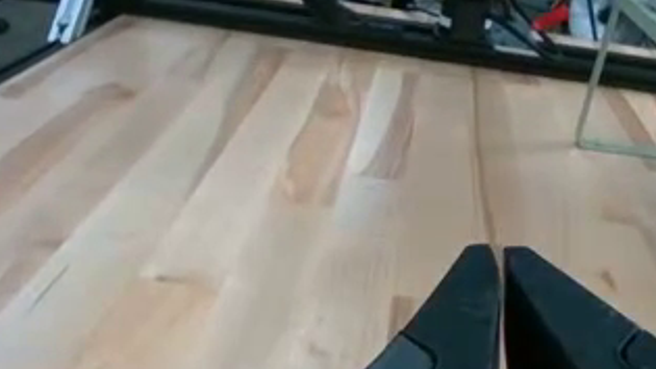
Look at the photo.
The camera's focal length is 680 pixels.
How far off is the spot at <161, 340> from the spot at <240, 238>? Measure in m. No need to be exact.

About 0.09 meters.

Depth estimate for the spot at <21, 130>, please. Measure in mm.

About 505 millimeters.

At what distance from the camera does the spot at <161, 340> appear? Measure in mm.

About 331 millimeters.

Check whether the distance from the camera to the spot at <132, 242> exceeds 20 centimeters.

Yes.

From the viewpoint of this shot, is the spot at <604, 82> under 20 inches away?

No.

